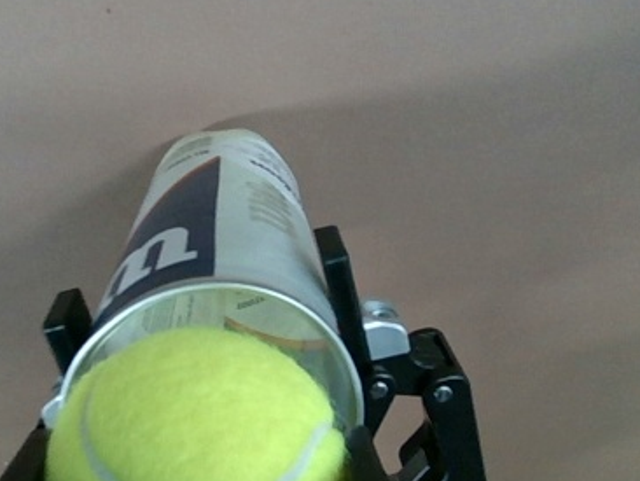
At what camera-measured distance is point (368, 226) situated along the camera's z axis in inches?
15.04

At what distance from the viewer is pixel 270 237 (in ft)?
0.665

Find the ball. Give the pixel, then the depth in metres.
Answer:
[196, 474], 0.120 metres

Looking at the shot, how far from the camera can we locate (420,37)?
0.345 m

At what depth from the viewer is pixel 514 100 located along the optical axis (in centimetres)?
36.4

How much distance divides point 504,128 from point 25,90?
25.2cm

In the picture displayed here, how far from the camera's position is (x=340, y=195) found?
37.3 cm

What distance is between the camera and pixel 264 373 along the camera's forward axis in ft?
0.455

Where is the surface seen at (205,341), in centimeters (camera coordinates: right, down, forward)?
(-2.5, 2.2, 14.4)

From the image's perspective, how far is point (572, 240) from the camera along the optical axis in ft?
1.309

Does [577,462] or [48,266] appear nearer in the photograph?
[48,266]

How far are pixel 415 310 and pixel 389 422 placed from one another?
74 mm

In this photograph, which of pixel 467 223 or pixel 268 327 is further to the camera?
pixel 467 223

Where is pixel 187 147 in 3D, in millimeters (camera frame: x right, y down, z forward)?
(-62, -44, 314)

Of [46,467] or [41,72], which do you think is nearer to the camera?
[46,467]

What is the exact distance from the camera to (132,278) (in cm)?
17.8

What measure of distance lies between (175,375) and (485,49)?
27.4 centimetres

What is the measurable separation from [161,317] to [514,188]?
0.264 m
